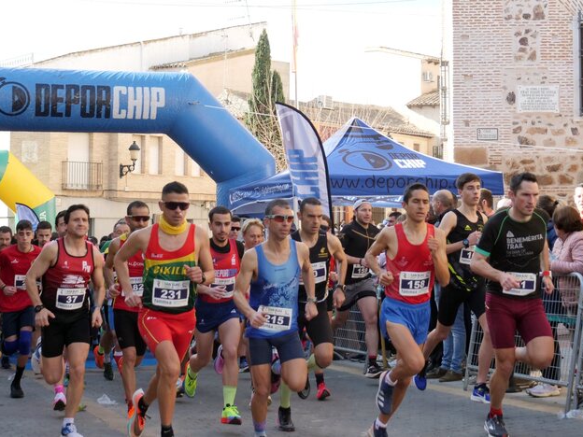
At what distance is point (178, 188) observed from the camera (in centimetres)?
869

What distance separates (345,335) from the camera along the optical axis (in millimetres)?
14481

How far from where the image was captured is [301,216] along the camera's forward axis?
1019cm

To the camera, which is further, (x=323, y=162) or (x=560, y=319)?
(x=323, y=162)

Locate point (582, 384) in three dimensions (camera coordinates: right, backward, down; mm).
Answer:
(2445, -9557, 1393)

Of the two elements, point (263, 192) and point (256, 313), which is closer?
point (256, 313)

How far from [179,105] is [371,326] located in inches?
239

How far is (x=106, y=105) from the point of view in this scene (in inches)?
658

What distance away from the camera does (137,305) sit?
27.0 feet

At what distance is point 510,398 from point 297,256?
123 inches

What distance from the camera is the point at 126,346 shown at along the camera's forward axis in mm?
9353

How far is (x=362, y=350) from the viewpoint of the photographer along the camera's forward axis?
1389 centimetres

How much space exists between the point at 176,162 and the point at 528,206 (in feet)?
152

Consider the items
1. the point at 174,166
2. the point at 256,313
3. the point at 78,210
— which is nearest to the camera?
the point at 256,313

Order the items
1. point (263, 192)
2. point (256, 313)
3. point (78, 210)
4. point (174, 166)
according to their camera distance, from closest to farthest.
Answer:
point (256, 313), point (78, 210), point (263, 192), point (174, 166)

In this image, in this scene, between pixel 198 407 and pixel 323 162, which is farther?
pixel 323 162

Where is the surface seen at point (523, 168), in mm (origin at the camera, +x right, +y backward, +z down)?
(4649, -22807, -1001)

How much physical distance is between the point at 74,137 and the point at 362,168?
1407 inches

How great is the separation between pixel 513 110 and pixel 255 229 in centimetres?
1278

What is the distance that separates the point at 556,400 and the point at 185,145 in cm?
826

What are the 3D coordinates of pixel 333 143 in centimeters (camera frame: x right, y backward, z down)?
(65, -1799, -118)

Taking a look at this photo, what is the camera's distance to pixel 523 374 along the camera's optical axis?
35.1ft

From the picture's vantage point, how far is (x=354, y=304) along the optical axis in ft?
45.2
